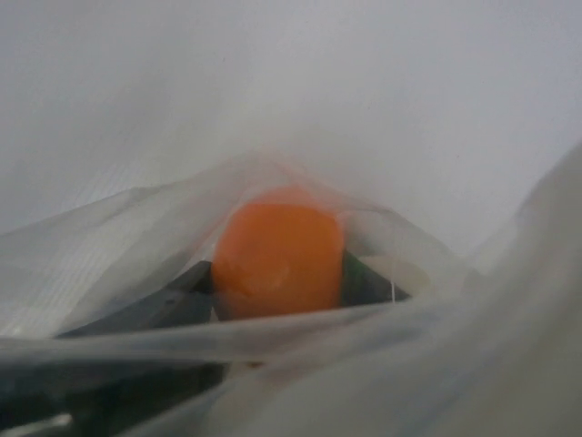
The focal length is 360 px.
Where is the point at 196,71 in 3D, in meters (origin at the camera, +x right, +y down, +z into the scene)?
(-0.052, -0.083, 0.197)

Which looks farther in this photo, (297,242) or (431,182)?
(431,182)

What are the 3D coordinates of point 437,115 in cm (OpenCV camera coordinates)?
(8.4, -6.1, 20.3)

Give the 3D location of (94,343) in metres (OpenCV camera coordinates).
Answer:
(-0.040, 0.025, 0.071)

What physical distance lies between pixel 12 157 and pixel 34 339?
9.5 cm

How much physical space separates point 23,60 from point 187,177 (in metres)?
0.111

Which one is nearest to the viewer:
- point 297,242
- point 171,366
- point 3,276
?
point 171,366

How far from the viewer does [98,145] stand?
0.190m

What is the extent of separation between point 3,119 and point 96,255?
90 millimetres

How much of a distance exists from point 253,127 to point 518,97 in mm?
156

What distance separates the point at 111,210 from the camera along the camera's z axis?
187 mm

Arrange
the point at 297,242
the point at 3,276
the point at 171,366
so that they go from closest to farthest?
the point at 171,366, the point at 297,242, the point at 3,276

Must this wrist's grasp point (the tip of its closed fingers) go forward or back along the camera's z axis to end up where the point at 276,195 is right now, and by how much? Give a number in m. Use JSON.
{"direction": "forward", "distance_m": 0.043}

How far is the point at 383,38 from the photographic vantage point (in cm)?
20.6

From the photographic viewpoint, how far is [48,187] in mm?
186

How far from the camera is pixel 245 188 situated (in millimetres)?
192

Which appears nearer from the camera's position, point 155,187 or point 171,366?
point 171,366

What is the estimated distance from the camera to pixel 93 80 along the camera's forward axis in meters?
0.193

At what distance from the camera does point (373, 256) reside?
0.618 feet

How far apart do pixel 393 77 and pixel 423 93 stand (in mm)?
19

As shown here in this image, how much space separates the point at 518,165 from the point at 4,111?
11.27 inches

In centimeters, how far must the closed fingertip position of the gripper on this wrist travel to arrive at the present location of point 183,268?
6.1

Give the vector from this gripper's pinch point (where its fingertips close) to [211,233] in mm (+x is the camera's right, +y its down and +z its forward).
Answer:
(-37, -14, 36)

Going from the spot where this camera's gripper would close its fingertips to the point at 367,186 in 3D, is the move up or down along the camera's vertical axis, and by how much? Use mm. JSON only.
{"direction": "up", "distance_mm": 40}

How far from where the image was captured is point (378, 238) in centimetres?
19.0

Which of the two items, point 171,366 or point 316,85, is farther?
point 316,85

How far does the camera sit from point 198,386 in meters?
0.107
